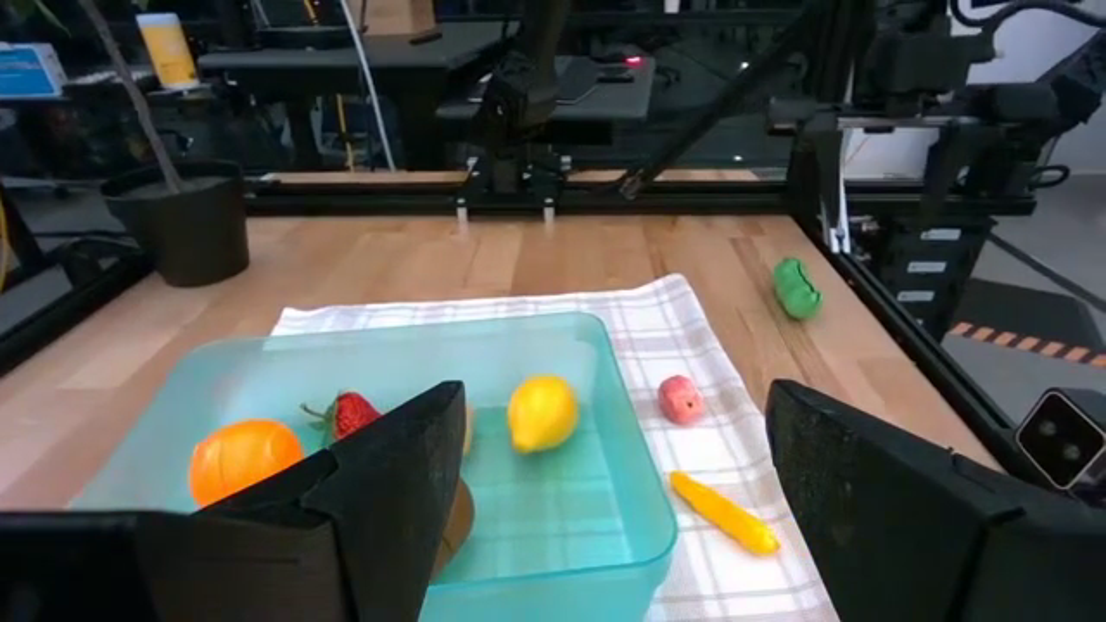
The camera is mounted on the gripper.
Tell me the coordinates of the lemon in the camera's frame of reference, where the axes are x right, y down, z forward, in centimeters. [-1.1, 5.8, 33.2]
